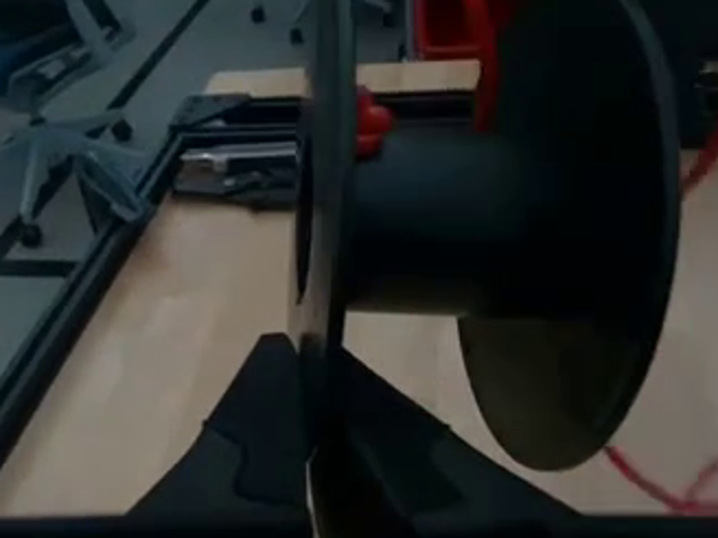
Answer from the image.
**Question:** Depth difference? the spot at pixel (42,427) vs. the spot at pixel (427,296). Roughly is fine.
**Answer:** 250 millimetres.

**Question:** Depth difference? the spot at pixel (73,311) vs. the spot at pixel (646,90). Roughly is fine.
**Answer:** 318 millimetres.

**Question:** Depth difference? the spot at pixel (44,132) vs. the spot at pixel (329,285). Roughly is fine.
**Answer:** 1911 millimetres.

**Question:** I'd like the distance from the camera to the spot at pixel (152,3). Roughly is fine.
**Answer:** 3502 millimetres.

